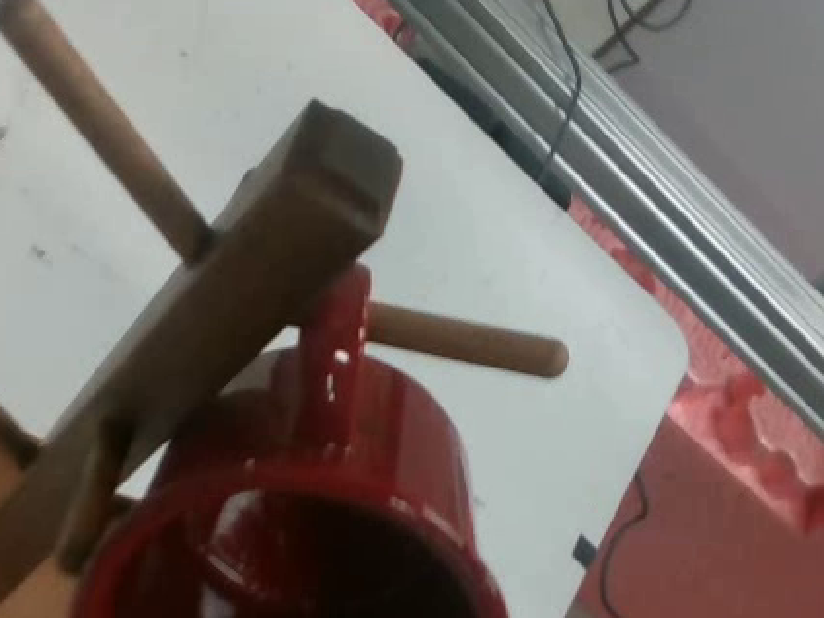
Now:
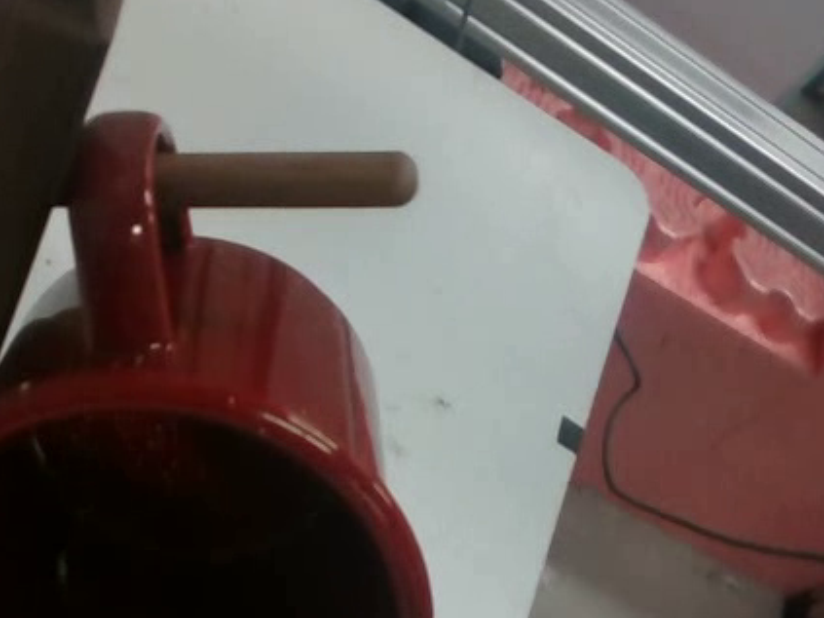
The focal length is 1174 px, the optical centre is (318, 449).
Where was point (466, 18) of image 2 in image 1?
[552, 155]
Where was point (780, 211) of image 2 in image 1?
[801, 381]
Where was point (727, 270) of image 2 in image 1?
[740, 422]
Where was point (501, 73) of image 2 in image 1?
[569, 205]
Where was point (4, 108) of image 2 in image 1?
[283, 261]
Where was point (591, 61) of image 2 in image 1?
[656, 213]
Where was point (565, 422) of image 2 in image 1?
[582, 539]
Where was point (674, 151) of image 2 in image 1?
[715, 308]
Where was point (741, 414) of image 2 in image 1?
[729, 557]
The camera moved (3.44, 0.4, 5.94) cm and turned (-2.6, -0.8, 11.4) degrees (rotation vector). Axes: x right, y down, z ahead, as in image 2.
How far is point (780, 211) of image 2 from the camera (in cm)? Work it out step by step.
In image 1: (801, 381)
Lens distortion: small
With the camera's turn undone = (801, 381) rotated by (2.6, 0.8, -11.4) degrees = (794, 230)
Parallax in y = 230 - 211 = 19 px
Pixels from centre = 230 - 449 = -219 px
Depth = (focal length × move down - pixels from centre × move ahead) / parallax = (1174 × 0.4 - (-219) × 5.94) / 19 = (469.6 - (-1300.86)) / 19 = 1770.46 / 19 = 93.2 cm
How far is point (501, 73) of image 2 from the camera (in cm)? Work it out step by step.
In image 1: (569, 205)
Lens distortion: small
With the camera's turn undone = (569, 205) rotated by (2.6, 0.8, -11.4) degrees = (530, 101)
Parallax in x = 530 - 501 = 29 px
Pixels from centre = 530 - 318 = 212 px
Depth = (focal length × move right - pixels from centre × move ahead) / parallax = (1174 × 3.44 - 212 × 5.94) / 29 = (4038.56 - 1259.28) / 29 = 2779.28 / 29 = 95.8 cm
